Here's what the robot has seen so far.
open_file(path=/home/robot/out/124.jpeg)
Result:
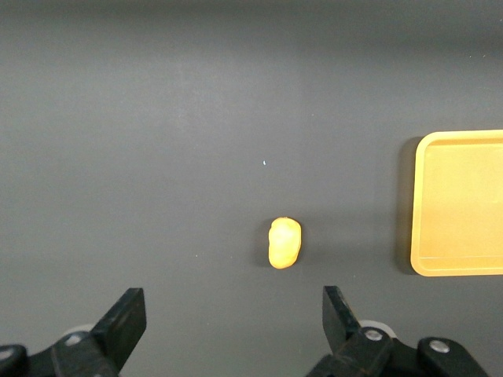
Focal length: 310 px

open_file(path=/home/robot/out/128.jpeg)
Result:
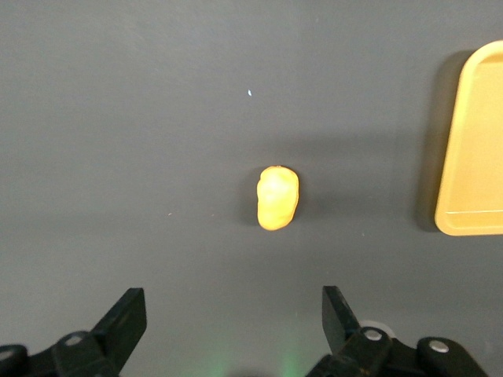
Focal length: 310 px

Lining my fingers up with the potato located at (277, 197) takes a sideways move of 4.2cm to the right.
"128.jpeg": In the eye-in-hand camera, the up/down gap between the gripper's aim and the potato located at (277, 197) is 3.3cm up.
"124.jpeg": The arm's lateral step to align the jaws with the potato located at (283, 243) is 6.0cm to the right.
